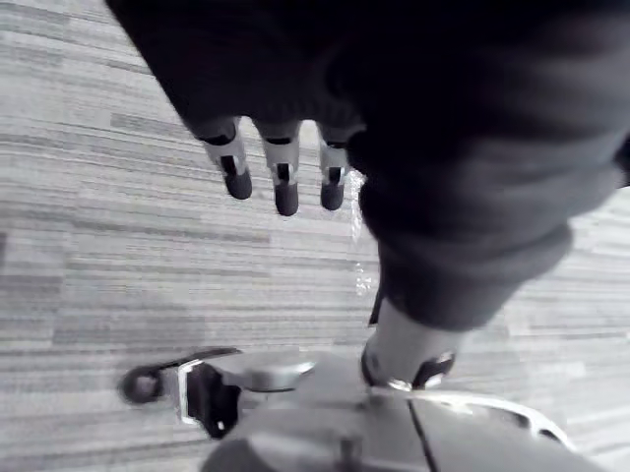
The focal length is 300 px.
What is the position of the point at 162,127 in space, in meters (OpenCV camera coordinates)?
(-0.319, -0.237, 0.593)

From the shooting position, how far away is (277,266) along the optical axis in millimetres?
615

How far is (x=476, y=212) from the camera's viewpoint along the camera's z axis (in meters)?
0.063

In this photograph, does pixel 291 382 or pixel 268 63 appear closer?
pixel 268 63

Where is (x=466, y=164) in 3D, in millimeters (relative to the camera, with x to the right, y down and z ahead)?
(27, -15, 56)

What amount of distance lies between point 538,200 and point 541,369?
94.4cm

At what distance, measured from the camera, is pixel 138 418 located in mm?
496

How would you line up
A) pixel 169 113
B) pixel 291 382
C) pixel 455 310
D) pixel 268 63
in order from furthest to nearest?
pixel 169 113
pixel 291 382
pixel 455 310
pixel 268 63

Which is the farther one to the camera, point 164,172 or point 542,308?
point 542,308

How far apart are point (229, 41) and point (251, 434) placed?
174 mm

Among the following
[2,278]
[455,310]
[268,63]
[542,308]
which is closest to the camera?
[268,63]

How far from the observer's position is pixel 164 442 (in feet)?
1.645

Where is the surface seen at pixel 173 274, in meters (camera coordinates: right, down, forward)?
(-0.276, 0.053, 0.550)

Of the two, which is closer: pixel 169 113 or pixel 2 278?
pixel 2 278

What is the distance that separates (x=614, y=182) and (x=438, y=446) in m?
0.105

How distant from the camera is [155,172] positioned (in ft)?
1.877

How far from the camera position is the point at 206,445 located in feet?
1.699

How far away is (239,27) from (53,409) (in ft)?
2.128

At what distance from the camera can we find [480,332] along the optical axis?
28.82 inches

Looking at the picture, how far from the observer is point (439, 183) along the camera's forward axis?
0.199ft

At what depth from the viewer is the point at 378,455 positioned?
0.115 metres

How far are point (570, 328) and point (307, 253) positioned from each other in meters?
0.773

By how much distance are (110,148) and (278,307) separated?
0.435 m
